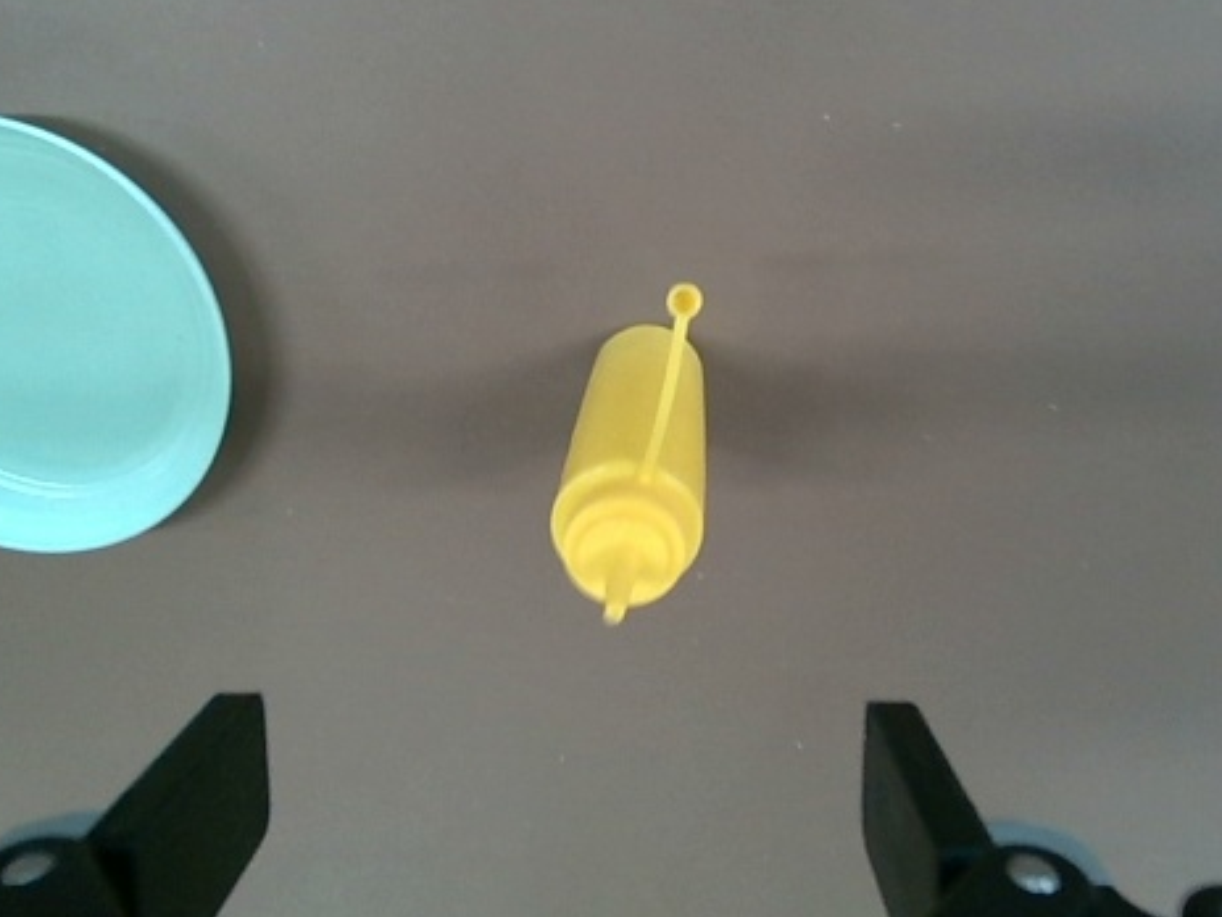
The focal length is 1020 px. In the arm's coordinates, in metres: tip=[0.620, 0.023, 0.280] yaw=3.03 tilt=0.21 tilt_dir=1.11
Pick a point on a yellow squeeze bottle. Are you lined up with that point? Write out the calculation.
Yellow squeeze bottle: pixel (630, 491)
Spot straight below the gripper: (655, 285)
Offset right in the image ≈ -0.001 m
Offset up in the image ≈ -0.027 m
Image right, in the arm's axes = (cos(yaw), sin(yaw)) = (cos(3.03), sin(3.03)) = (-0.994, 0.111)
Image up, in the arm's axes = (-sin(yaw), cos(yaw)) = (-0.111, -0.994)
Move = offset right * image right + offset up * image up = -0.001 * (-0.994, 0.111) + (-0.027) * (-0.111, -0.994) = (0.004, 0.027) m
New position = tip + move = (0.620, 0.023) + (0.004, 0.027) = (0.624, 0.050) m
Distance to move = sqrt(0.004^2 + 0.027^2) = 0.027 m
Lined up (within 0.02 m)? 0.027 >= 0.02, so no
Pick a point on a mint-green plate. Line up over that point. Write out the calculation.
Mint-green plate: pixel (11, 354)
Spot straight below the gripper: (655, 285)
Offset right in the image ≈ -0.290 m
Offset up in the image ≈ -0.029 m
Image right, in the arm's axes = (cos(yaw), sin(yaw)) = (cos(3.03), sin(3.03)) = (-0.994, 0.111)
Image up, in the arm's axes = (-sin(yaw), cos(yaw)) = (-0.111, -0.994)
Move = offset right * image right + offset up * image up = -0.290 * (-0.994, 0.111) + (-0.029) * (-0.111, -0.994) = (0.291, -0.003) m
New position = tip + move = (0.620, 0.023) + (0.291, -0.003) = (0.911, 0.020) m
Distance to move = sqrt(0.291^2 + (-0.003)^2) = 0.291 m
Lined up before moving (within 0.02 m)? 0.291 >= 0.02, so no
